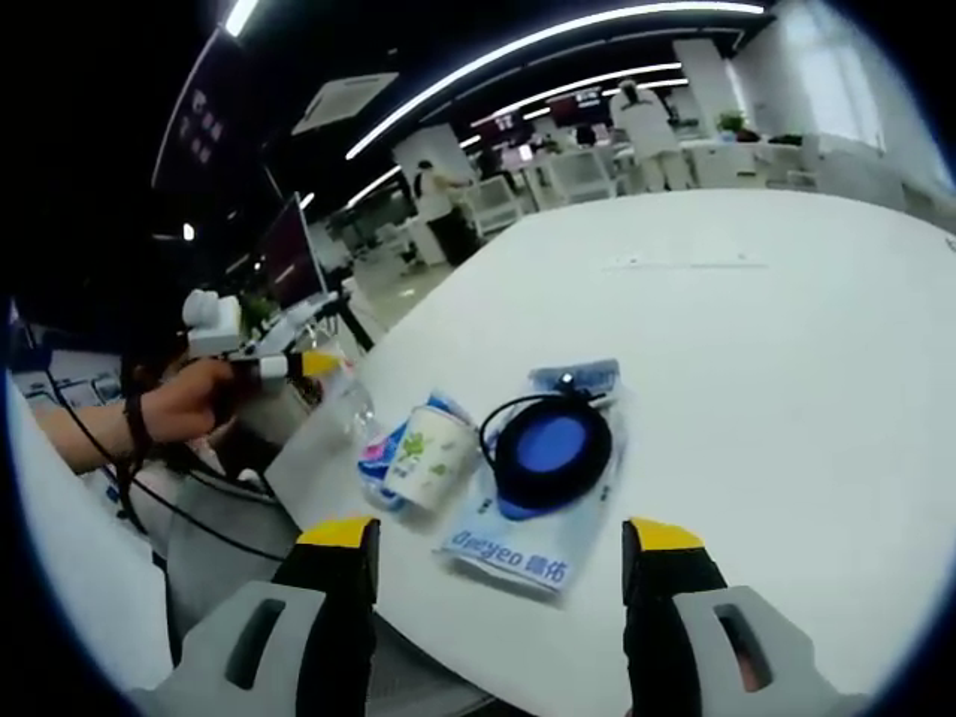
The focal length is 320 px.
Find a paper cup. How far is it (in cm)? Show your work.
Pixel: (439, 444)
Edges: (400, 445), (462, 471)
Size in pixels = √((462 - 400)² + (471 - 445)²) = 67 px
Physical size ≈ 5.9 cm
Depth = focal length × physical size / size in pixels = 320 × 5.9 / 67 = 28.2 cm
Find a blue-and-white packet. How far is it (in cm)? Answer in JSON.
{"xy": [539, 551], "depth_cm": 19.8}
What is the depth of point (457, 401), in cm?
39.2
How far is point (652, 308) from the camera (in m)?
0.372
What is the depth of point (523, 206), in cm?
281.4
